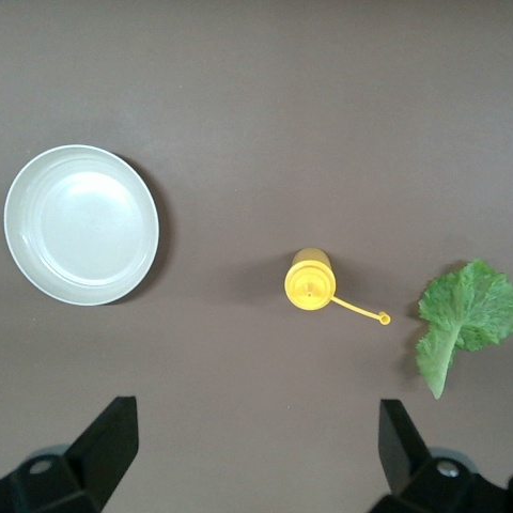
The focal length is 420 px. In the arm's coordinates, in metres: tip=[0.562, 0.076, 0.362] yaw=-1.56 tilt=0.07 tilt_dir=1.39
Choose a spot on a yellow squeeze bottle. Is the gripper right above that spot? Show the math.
Yellow squeeze bottle: at (309, 282)
Spot straight below the gripper: (291, 299)
Error right in the image ≈ 0.016 m
Error up in the image ≈ 0.016 m
Image right, in the arm's axes = (cos(yaw), sin(yaw)) = (cos(-1.56), sin(-1.56)) = (0.011, -1.000)
Image up, in the arm's axes = (-sin(yaw), cos(yaw)) = (1.000, 0.011)
Move = error right × image right + error up × image up = 0.016 × (0.011, -1.000) + 0.016 × (1.000, 0.011) = (0.016, -0.016) m
Goal = tip + move = (0.562, 0.076) + (0.016, -0.016) = (0.578, 0.060) m
Length of the move = √(0.016² + (-0.016)²) = 0.023 m
Lined up (within 0.02 m)? 0.023 ≥ 0.02, so no
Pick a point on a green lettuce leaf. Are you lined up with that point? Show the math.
Green lettuce leaf: at (468, 305)
Spot straight below the gripper: (291, 299)
Error right in the image ≈ 0.207 m
Error up in the image ≈ -0.032 m
Image right, in the arm's axes = (cos(yaw), sin(yaw)) = (cos(-1.56), sin(-1.56)) = (0.011, -1.000)
Image up, in the arm's axes = (-sin(yaw), cos(yaw)) = (1.000, 0.011)
Move = error right × image right + error up × image up = 0.207 × (0.011, -1.000) + (-0.032) × (1.000, 0.011) = (-0.030, -0.207) m
Goal = tip + move = (0.562, 0.076) + (-0.030, -0.207) = (0.532, -0.131) m
Length of the move = √((-0.030)² + (-0.207)²) = 0.209 m
Lined up (within 0.02 m)? 0.209 ≥ 0.02, so no
